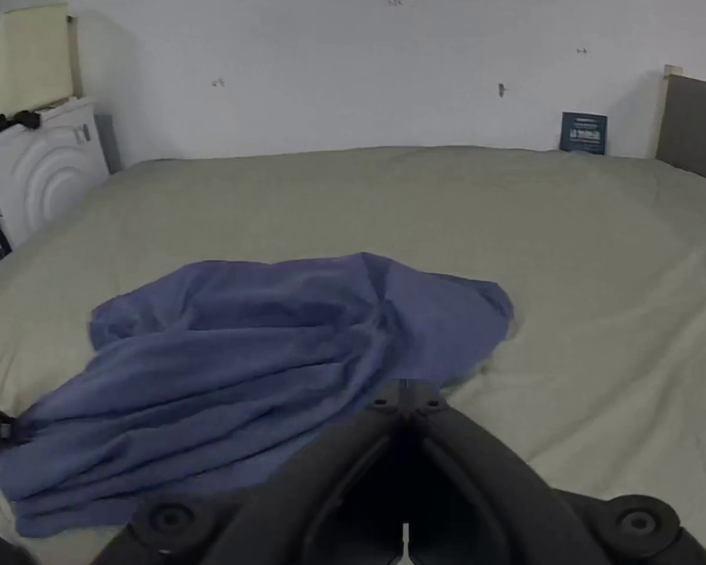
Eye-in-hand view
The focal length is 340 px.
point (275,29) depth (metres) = 0.879
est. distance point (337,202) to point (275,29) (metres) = 0.726
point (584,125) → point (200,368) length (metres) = 1.212
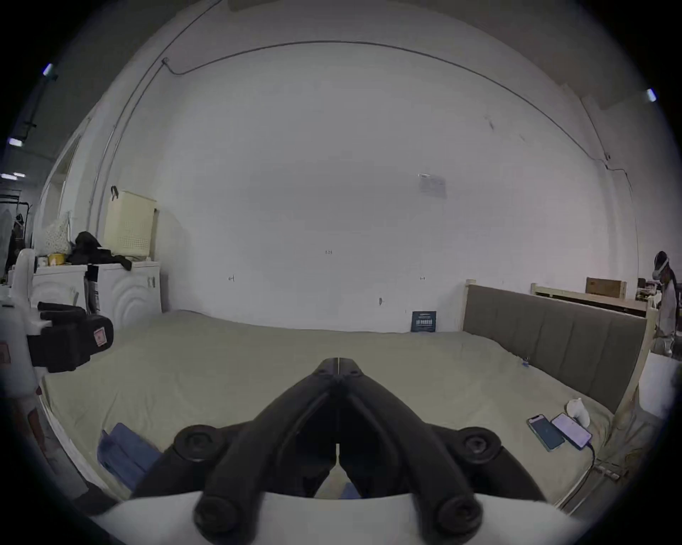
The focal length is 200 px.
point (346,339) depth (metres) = 1.022
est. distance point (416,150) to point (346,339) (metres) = 1.328
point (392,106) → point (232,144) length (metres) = 1.248
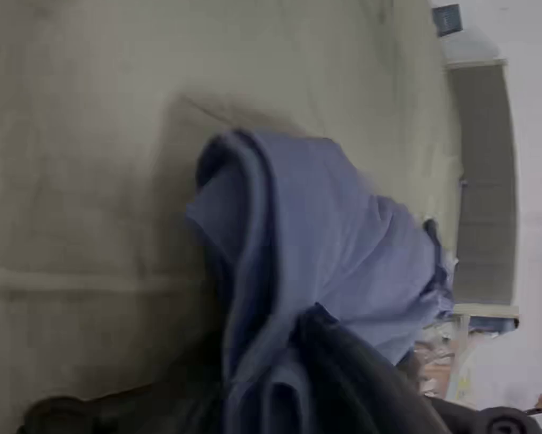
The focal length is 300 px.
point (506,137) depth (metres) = 1.066
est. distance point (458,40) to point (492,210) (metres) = 0.842
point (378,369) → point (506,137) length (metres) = 1.496
